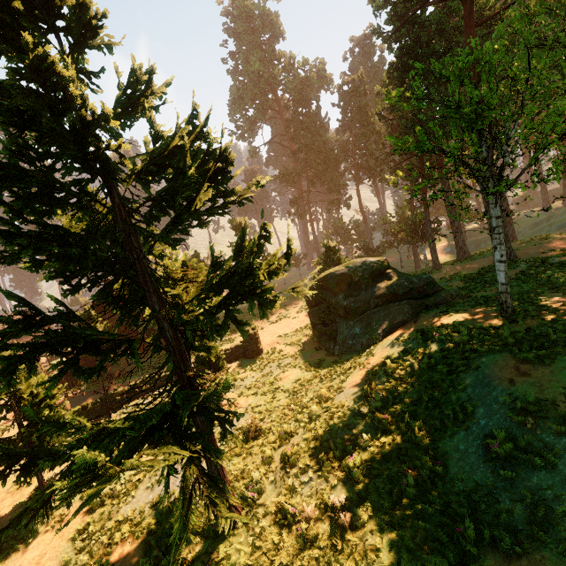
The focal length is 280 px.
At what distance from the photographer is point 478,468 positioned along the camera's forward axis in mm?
6734

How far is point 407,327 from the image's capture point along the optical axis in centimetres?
1407

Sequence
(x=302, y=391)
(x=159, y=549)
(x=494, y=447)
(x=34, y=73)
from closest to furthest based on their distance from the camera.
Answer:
(x=34, y=73)
(x=494, y=447)
(x=159, y=549)
(x=302, y=391)

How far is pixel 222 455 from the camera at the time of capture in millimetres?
4266

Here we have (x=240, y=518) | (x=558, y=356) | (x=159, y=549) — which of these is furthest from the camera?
(x=558, y=356)

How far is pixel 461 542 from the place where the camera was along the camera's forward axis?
557 cm

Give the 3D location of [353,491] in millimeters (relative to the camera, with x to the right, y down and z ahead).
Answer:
(1931, 5721, 7773)

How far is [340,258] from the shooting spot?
874 inches

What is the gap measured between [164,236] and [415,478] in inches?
332

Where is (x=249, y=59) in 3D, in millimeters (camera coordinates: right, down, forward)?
(-5841, -39330, 49844)

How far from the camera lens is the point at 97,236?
685 cm

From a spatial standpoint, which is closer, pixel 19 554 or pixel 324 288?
pixel 19 554

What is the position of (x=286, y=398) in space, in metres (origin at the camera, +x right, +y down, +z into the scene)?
(0.19, 5.64, 13.83)

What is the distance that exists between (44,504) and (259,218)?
67966 mm

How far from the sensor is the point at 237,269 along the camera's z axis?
5.82m

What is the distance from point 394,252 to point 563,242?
34.5 meters

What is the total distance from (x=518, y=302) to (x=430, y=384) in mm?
6609

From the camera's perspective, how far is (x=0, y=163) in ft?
15.8

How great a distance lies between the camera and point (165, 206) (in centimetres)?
633

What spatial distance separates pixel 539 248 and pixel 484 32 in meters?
21.1

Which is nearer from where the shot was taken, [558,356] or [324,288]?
[558,356]

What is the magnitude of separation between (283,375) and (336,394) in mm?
4785
